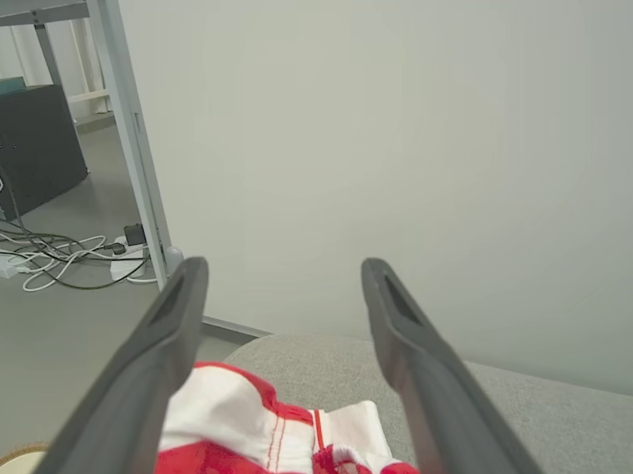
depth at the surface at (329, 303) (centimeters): 70.2
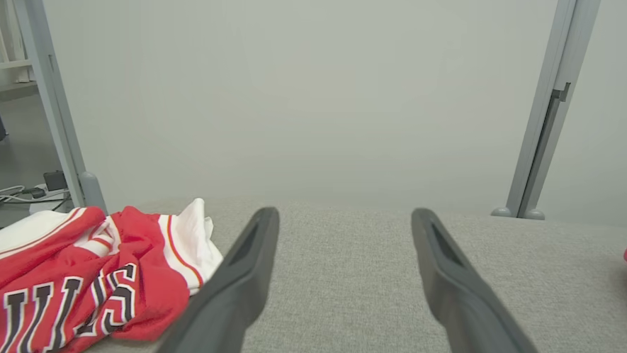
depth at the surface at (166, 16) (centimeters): 69.0
